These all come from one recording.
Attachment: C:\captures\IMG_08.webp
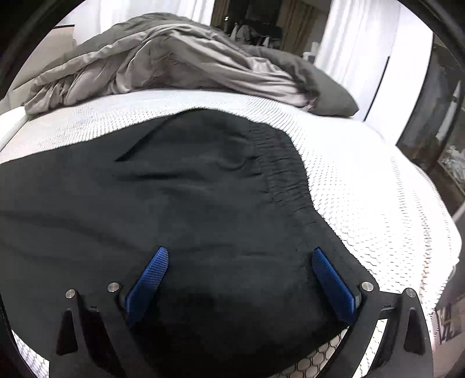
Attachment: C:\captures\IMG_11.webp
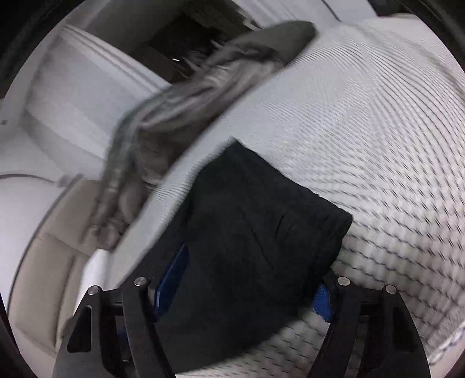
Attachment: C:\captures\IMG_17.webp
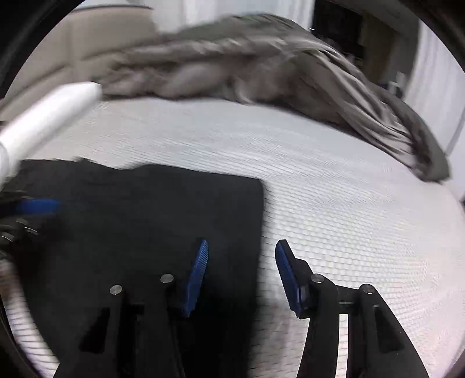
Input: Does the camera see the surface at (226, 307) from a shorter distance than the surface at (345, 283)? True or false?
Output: True.
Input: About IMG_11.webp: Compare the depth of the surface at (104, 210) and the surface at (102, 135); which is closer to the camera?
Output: The surface at (104, 210).
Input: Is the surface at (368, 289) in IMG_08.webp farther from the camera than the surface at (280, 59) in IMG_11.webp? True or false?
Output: False.
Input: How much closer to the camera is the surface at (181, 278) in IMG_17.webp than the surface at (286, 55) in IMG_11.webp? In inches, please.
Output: 15.3 in.
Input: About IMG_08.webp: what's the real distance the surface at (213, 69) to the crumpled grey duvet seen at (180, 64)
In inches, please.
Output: 5.2 in.
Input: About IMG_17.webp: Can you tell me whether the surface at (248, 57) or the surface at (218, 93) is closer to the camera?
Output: The surface at (248, 57).
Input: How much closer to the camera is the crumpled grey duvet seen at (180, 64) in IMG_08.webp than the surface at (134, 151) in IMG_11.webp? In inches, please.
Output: 5.7 in.
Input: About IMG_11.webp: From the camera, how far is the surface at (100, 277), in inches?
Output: 27.3 in.
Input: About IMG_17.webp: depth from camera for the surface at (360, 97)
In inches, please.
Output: 15.1 in.
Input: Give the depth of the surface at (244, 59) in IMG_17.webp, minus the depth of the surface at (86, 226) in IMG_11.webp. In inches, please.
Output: -33.4 in.
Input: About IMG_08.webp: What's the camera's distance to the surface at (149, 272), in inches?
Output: 3.2 in.
